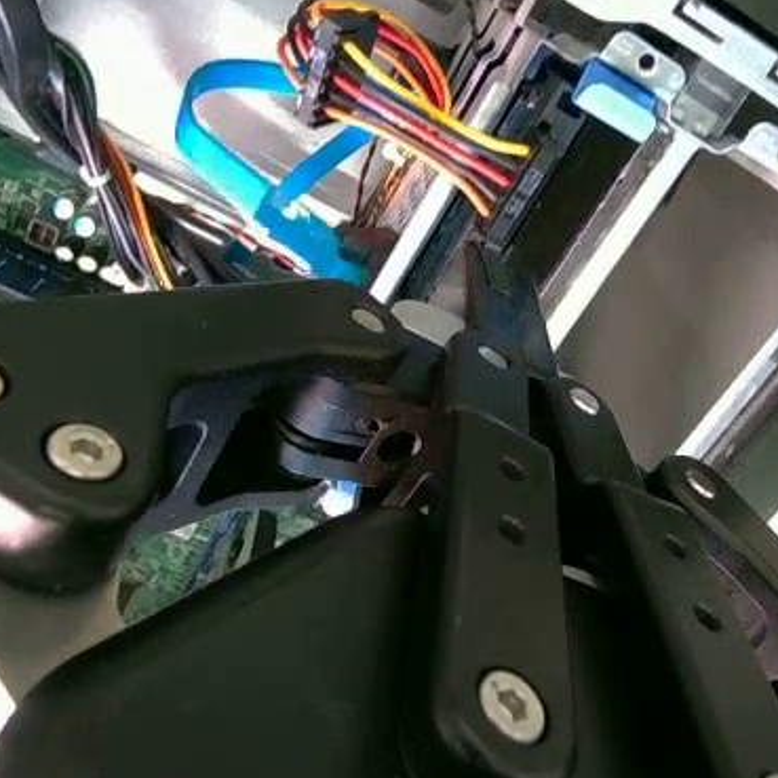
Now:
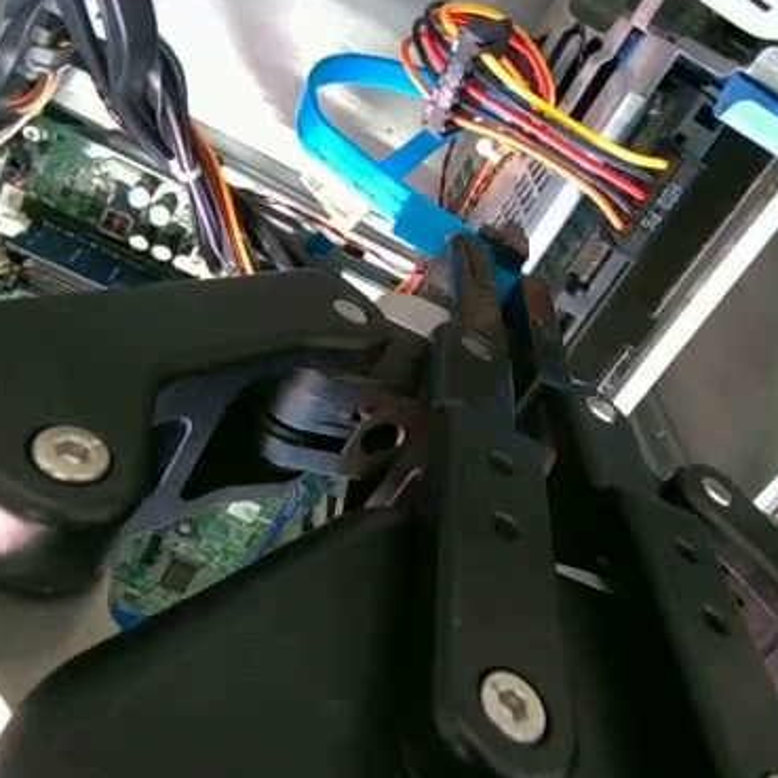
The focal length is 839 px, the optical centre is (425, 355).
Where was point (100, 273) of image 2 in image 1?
[24, 284]
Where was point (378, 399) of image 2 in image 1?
moved
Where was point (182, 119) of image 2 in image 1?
[89, 124]
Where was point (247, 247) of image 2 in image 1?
[162, 256]
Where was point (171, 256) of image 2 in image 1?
[97, 267]
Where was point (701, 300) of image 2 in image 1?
[579, 288]
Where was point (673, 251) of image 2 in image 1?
[547, 240]
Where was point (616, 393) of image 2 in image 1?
hidden
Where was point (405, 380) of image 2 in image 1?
moved
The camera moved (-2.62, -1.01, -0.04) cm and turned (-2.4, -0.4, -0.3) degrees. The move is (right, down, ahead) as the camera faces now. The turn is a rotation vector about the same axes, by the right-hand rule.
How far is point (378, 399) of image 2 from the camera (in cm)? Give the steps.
Match in image 1: it moved, so can't triangulate
Estimated depth ~ 11.4 cm
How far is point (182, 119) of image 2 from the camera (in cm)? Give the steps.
Match in image 1: (89, 124)
Lens distortion: small
With the camera's turn undone = (89, 124) rotated by (2.4, 0.4, 0.3) degrees = (93, 85)
Parallax in x = 93 - 182 = -89 px
Pixels from centre = 93 - 425 = -332 px
Depth = (focal length * move right - pixels from centre * move ahead) / parallax = (839 * (-2.62) - (-332) * (-0.04)) / (-89) = (-2198.18 - 13.28) / (-89) = -2211.46 / (-89) = 24.8 cm
